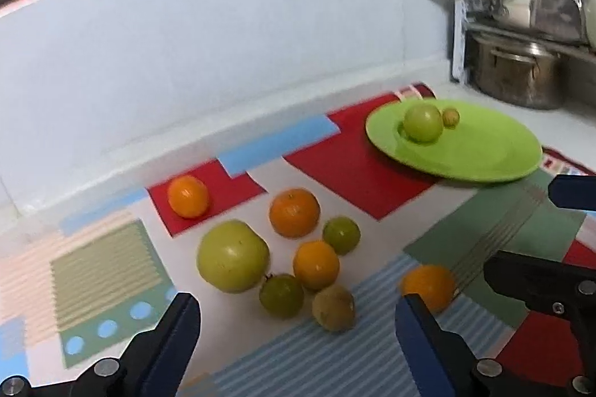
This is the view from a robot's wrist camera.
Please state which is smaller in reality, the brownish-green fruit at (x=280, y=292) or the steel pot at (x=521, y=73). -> The brownish-green fruit
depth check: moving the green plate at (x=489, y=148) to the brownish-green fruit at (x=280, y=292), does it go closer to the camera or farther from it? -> Closer
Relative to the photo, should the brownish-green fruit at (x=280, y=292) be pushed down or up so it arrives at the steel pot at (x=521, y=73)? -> Up
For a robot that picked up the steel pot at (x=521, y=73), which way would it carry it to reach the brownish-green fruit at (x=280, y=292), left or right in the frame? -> Left
